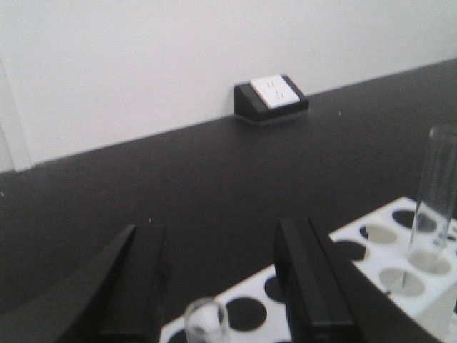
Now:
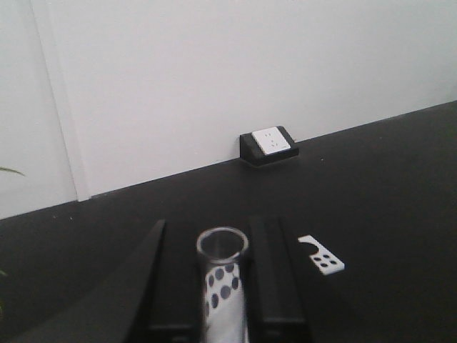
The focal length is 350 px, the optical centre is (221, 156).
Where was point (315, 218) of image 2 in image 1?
[356, 183]
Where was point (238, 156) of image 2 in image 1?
[232, 112]
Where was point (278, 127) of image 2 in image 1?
[283, 76]
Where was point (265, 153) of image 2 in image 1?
[270, 106]
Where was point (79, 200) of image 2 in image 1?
[16, 168]
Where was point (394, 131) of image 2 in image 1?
[412, 84]
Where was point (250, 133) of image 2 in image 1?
[248, 83]
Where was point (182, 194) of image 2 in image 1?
[164, 158]
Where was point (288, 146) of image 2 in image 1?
[297, 99]
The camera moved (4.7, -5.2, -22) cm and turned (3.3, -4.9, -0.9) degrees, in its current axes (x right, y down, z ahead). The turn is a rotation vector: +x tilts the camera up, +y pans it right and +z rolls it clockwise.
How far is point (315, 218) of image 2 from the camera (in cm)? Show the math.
Match in image 1: (356, 183)
Lens distortion: small
With the camera's turn undone = (356, 183) rotated by (-3.3, 4.9, 0.9) degrees = (392, 207)
Shift in x = 392 - 315 = 77 px
Pixels from centre = 392 - 221 = 171 px
Depth = (focal length · move right - pixels from centre · move ahead) / shift = (350 · 4.7 - 171 · (-22)) / 77 = (1645 - (-3762)) / 77 = 5407 / 77 = 70.2 cm
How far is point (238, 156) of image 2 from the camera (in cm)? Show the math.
Match in image 1: (232, 112)
Lens distortion: small
With the camera's turn undone = (232, 112) rotated by (-3.3, 4.9, 0.9) degrees = (263, 133)
Shift in x = 263 - 238 = 25 px
Pixels from centre = 263 - 221 = 42 px
Depth = (focal length · move right - pixels from centre · move ahead) / shift = (350 · 4.7 - 42 · (-22)) / 25 = (1645 - (-924)) / 25 = 2569 / 25 = 102.8 cm
